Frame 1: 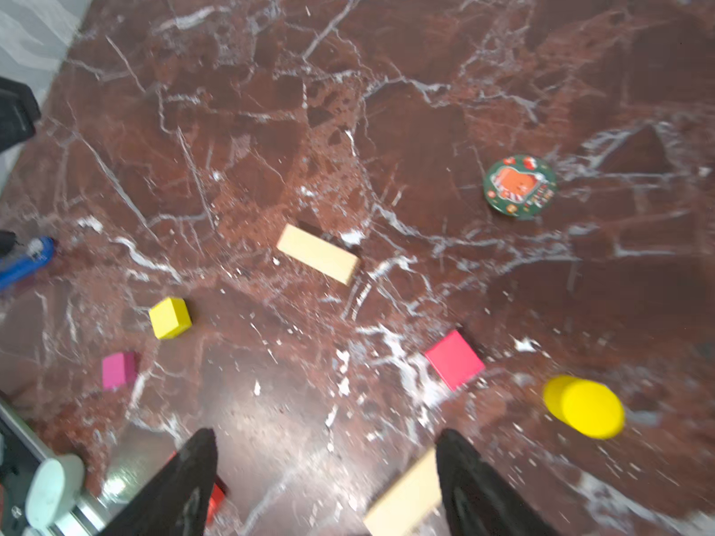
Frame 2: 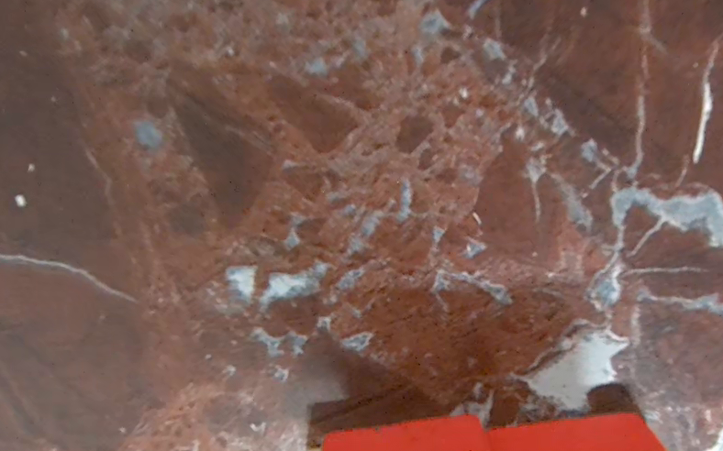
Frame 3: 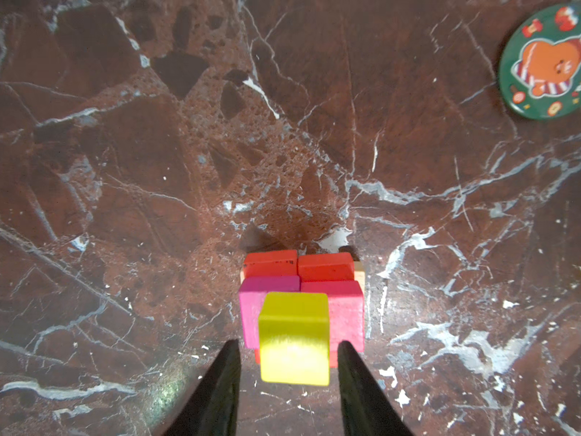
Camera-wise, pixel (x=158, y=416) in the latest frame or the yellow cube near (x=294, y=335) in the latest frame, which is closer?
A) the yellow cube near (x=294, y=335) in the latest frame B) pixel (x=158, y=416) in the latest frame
A
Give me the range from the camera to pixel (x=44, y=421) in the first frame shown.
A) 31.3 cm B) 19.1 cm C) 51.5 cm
A
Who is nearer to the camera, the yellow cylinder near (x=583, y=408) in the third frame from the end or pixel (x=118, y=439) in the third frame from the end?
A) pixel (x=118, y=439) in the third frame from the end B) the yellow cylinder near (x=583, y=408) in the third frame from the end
B
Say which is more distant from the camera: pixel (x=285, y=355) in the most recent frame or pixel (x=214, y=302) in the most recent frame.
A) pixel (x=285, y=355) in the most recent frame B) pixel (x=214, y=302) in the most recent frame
B
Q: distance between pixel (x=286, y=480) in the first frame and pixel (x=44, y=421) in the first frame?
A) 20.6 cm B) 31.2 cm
B
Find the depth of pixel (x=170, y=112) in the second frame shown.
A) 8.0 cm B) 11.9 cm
B
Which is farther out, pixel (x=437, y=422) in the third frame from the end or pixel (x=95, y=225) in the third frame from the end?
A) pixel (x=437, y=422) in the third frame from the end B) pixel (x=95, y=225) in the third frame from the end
B
